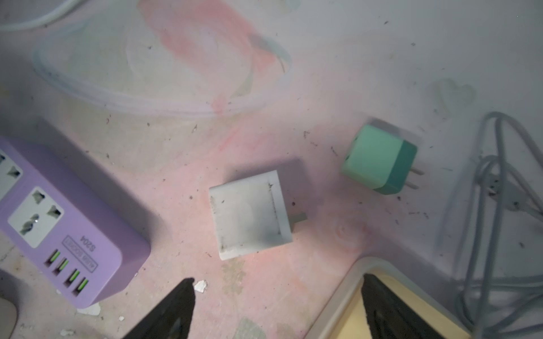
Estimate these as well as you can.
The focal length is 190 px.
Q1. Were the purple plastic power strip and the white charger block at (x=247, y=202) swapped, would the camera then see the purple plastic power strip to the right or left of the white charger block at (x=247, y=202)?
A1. Right.

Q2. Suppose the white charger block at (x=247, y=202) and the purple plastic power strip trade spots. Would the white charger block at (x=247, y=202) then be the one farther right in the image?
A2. No.

